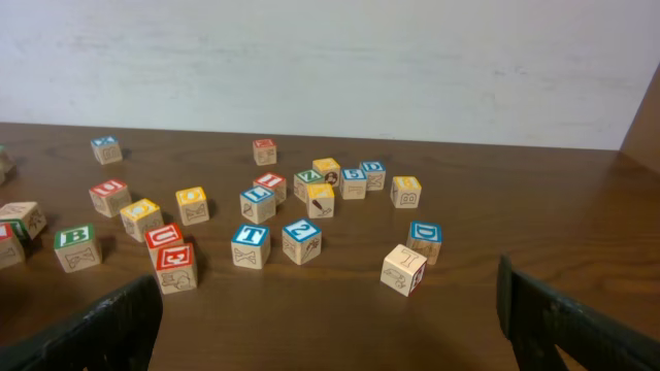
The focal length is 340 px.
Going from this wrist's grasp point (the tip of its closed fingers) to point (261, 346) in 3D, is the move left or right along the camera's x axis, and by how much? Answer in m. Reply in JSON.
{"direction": "left", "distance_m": 0.051}

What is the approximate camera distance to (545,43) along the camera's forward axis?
0.551m

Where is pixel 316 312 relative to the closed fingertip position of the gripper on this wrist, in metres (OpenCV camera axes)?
(-0.009, 0.077, 0.197)

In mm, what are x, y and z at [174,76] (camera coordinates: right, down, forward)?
(-261, -184, 571)

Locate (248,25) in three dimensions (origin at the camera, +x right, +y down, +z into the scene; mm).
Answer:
(-126, -254, 531)

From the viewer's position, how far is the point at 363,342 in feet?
0.883

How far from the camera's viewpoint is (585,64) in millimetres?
569

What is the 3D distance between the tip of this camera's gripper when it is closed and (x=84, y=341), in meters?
0.056

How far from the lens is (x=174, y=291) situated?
11.77 inches

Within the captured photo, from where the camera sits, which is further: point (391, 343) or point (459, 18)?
point (459, 18)

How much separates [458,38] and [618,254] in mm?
378

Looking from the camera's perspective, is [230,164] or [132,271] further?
[230,164]

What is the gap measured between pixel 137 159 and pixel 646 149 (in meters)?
0.874

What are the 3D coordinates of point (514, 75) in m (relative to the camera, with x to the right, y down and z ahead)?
(0.325, -0.188, 0.576)

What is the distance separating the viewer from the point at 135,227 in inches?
13.57

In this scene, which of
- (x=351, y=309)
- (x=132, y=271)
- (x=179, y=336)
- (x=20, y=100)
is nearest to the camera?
(x=179, y=336)

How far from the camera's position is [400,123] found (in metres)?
0.615

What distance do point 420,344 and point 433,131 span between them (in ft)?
1.443

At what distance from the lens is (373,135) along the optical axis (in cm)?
62.8

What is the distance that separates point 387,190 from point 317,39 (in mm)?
272

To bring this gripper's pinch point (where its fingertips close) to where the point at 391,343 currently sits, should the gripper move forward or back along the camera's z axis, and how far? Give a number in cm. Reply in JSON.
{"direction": "forward", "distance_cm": 17.5}

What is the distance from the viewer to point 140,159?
0.518 m

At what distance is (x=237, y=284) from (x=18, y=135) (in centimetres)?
54.7

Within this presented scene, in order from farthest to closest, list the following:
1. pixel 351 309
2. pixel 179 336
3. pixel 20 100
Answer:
pixel 20 100
pixel 351 309
pixel 179 336

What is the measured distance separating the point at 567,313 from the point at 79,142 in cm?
68.2

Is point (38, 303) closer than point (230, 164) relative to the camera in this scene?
Yes

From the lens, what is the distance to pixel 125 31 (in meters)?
0.535
